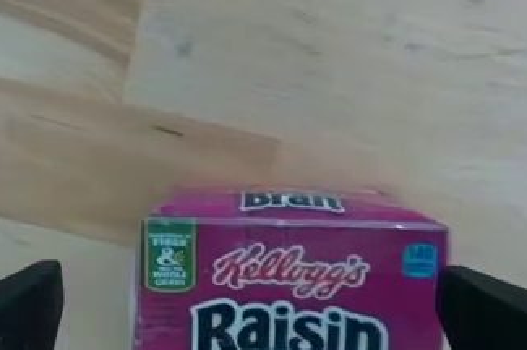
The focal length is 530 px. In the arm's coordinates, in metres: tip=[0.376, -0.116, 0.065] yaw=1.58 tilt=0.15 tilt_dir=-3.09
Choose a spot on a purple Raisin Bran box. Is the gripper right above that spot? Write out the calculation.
Purple Raisin Bran box: at (289, 334)
Spot straight below the gripper: (248, 262)
Gap right in the picture ≈ 0.010 m
Gap up in the picture ≈ -0.018 m
Picture right, in the arm's axes = (cos(yaw), sin(yaw)) = (cos(1.58), sin(1.58)) = (-0.009, 1.000)
Picture up, in the arm's axes = (-sin(yaw), cos(yaw)) = (-1.000, -0.009)
Move = gap right × picture right + gap up × picture up = 0.010 × (-0.009, 1.000) + (-0.018) × (-1.000, -0.009) = (0.018, 0.010) m
Goal = tip + move = (0.376, -0.116) + (0.018, 0.010) = (0.394, -0.106) m
Length of the move = √(0.018² + 0.010²) = 0.021 m
Lined up (within 0.02 m)? 0.021 ≥ 0.02, so no
